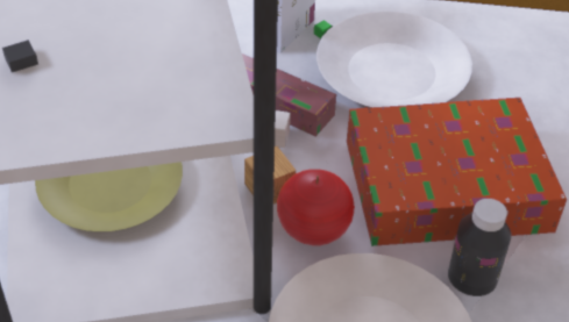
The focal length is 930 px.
[request] Camera-to-bottle at column 479, row 249 range? (Unit: centimeters) No need to be exact. Format: JSON
[reply] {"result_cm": 92}
[request] Camera-to-box at column 450, row 169 range? (Unit: centimeters) No need to be exact. Format: JSON
[reply] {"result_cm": 102}
[request] Camera-to-spot at pixel column 432, row 61 range? (Unit: centimeters) No need to be exact. Format: JSON
[reply] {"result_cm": 122}
[request] Camera-to-spot at pixel column 521, row 163 range? (Unit: centimeters) No need to be exact. Format: JSON
[reply] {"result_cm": 102}
[request] Camera-to-spot at pixel column 525, row 180 range? (Unit: centimeters) No need to be exact. Format: JSON
[reply] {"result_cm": 101}
[request] Camera-to-spot at pixel column 263, row 207 range? (Unit: centimeters) No need to be exact. Format: JSON
[reply] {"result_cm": 83}
[request] How far does the camera sit from the spot at pixel column 13, row 123? (Unit: centimeters) No need to be exact. Format: JSON
[reply] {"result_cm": 78}
[request] Compute the norm of the vector from the box at column 450, row 169 to the bottle at column 479, row 249. (Unit: centimeters) No need to be exact. Format: JSON
[reply] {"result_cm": 12}
